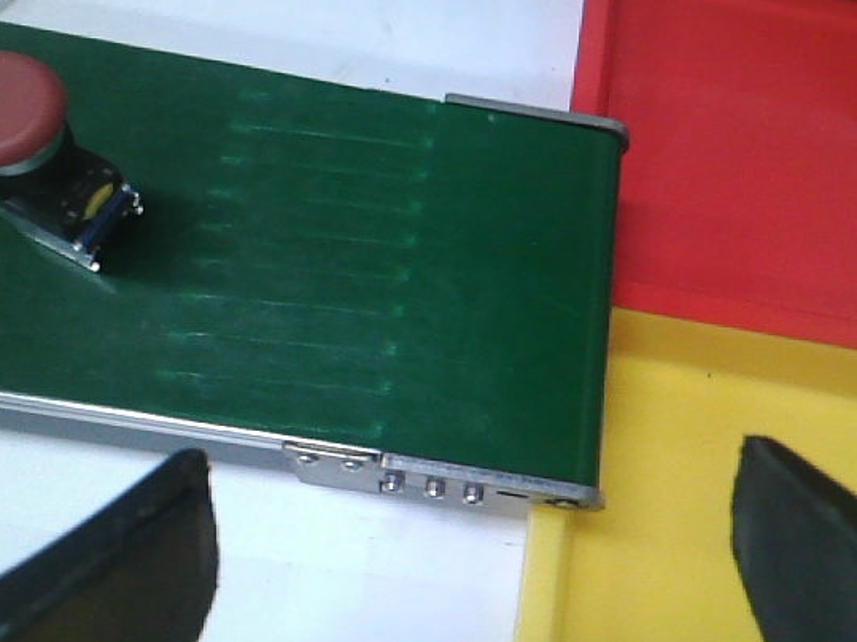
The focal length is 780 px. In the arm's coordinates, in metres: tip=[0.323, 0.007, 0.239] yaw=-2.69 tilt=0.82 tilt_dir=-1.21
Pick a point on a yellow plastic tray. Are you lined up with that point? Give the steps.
Yellow plastic tray: pixel (632, 595)
Where the gripper would land if lowered vertically: (437, 615)
Error right in the picture ≈ 0.080 m
Error up in the picture ≈ 0.007 m
Picture right, in the arm's axes = (cos(yaw), sin(yaw)) = (cos(-2.69), sin(-2.69)) = (-0.900, -0.436)
Picture up, in the arm's axes = (-sin(yaw), cos(yaw)) = (0.436, -0.900)
Move = error right * picture right + error up * picture up = 0.080 * (-0.900, -0.436) + 0.007 * (0.436, -0.900) = (-0.069, -0.041) m
Goal = tip + move = (0.323, 0.007) + (-0.069, -0.041) = (0.254, -0.034) m
Distance to move = sqrt((-0.069)^2 + (-0.041)^2) = 0.080 m
Lined up (within 0.02 m)? 0.080 >= 0.02, so no
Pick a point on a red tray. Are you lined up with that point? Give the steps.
Red tray: pixel (791, 70)
Where the gripper would land if lowered vertically: (437, 615)
Error right in the picture ≈ 0.197 m
Error up in the picture ≈ 0.279 m
Picture right, in the arm's axes = (cos(yaw), sin(yaw)) = (cos(-2.69), sin(-2.69)) = (-0.900, -0.436)
Picture up, in the arm's axes = (-sin(yaw), cos(yaw)) = (0.436, -0.900)
Move = error right * picture right + error up * picture up = 0.197 * (-0.900, -0.436) + 0.279 * (0.436, -0.900) = (-0.056, -0.337) m
Goal = tip + move = (0.323, 0.007) + (-0.056, -0.337) = (0.267, -0.330) m
Distance to move = sqrt((-0.056)^2 + (-0.337)^2) = 0.342 m
Lined up (within 0.02 m)? 0.342 >= 0.02, so no
